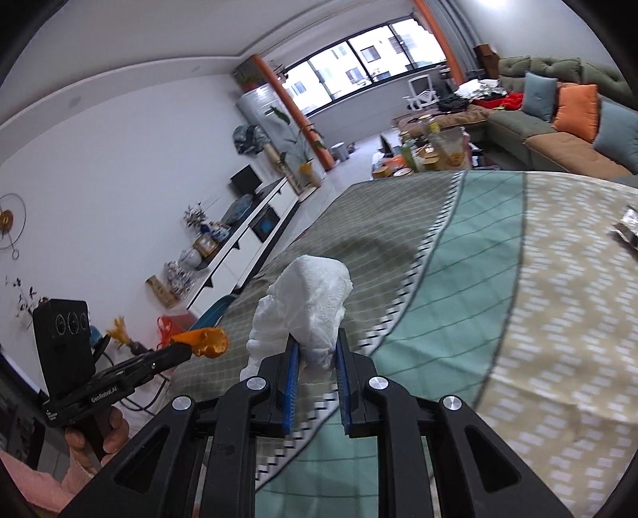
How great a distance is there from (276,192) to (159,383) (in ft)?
6.989

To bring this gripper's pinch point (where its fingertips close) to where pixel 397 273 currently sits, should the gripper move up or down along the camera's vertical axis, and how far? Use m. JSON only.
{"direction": "up", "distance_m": 0.037}

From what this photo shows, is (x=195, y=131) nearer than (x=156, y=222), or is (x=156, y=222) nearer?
(x=156, y=222)

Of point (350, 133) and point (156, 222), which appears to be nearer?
point (156, 222)

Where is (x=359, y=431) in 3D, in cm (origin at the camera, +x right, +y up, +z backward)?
(1.3, -4.8, -6.3)

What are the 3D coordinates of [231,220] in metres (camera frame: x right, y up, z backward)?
(-0.784, 0.500, -2.162)

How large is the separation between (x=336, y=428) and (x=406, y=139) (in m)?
1.825

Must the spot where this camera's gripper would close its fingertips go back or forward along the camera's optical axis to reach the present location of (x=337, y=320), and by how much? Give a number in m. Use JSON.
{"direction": "back", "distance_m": 0.019}

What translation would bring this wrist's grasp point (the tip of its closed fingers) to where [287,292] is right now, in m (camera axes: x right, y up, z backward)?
(-0.015, 0.028, 0.008)

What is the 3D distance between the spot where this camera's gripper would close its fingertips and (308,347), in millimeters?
26

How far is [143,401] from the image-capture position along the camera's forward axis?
1183 mm

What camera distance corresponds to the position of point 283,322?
120 millimetres

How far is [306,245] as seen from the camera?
1.072 ft

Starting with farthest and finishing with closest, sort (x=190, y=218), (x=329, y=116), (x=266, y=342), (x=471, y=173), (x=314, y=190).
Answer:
(x=329, y=116)
(x=314, y=190)
(x=190, y=218)
(x=471, y=173)
(x=266, y=342)

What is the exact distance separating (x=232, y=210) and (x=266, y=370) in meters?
2.370

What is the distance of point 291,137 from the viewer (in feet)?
9.348

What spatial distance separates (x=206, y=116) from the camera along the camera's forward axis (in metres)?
2.225

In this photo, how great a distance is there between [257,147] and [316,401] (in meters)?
3.127

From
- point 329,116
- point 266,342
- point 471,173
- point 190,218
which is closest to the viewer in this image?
point 266,342

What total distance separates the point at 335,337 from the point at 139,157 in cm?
231.4

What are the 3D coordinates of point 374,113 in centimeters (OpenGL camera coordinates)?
(102.7, 281.0, -352.9)

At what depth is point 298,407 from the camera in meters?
0.164

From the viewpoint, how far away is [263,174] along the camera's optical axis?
290.4 cm

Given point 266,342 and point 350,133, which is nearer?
point 266,342

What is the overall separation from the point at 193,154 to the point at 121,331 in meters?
1.794

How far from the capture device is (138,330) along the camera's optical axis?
134.2 centimetres

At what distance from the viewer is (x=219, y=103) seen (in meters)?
2.435
